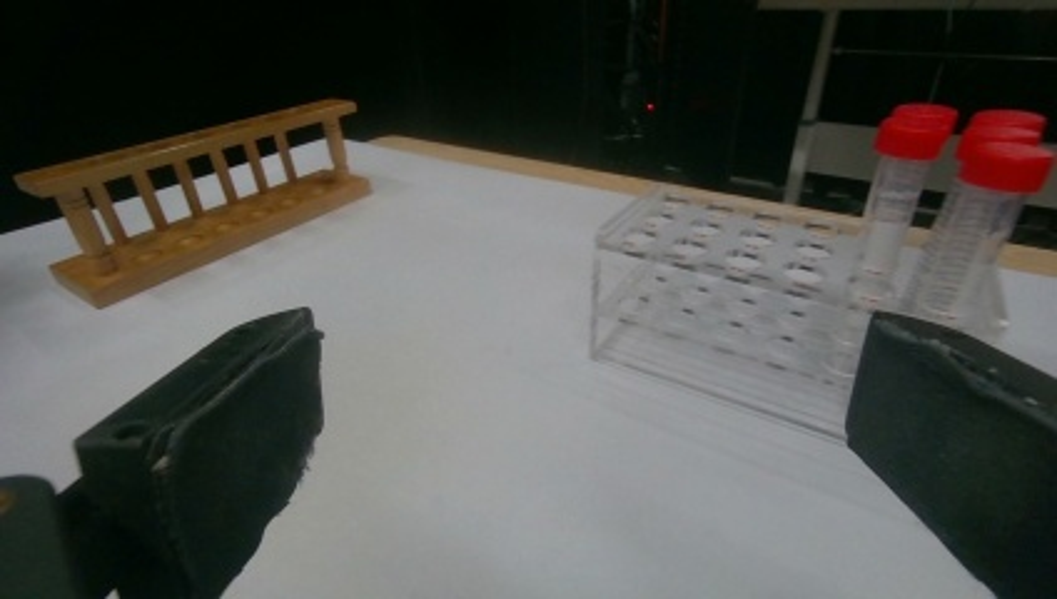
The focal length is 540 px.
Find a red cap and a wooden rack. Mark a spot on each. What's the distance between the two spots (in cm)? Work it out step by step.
Red cap: pixel (1008, 168), depth ≈ 16.3 cm
Wooden rack: pixel (125, 260), depth ≈ 38.1 cm
Difference in the image plane ≈ 43.1 cm
Depth difference = 38.1 − 16.3 = 21.8 cm
Straight-line distance = √(difference in the image plane² + depth difference²) = √(43.1² + 21.8²) = 48.3 cm
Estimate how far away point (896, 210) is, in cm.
20.8
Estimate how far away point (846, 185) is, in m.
1.937
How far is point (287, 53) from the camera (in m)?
1.312
